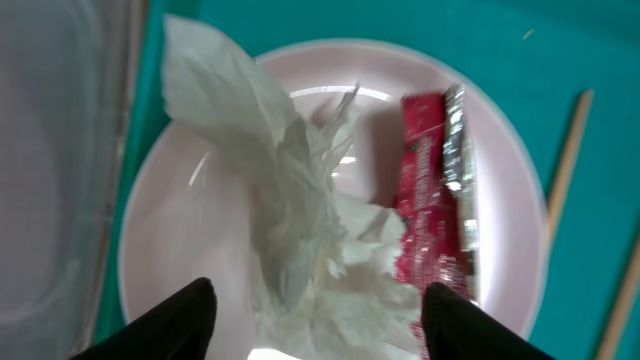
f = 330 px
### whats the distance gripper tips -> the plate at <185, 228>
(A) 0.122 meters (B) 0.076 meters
(B)

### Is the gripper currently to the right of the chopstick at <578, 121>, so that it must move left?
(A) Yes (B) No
(B)

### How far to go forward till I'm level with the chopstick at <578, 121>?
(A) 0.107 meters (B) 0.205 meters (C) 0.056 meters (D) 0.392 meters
(A)

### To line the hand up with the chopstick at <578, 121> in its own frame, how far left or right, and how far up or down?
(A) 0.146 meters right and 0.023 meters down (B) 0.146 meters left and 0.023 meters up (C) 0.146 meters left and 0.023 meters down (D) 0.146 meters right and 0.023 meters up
(D)

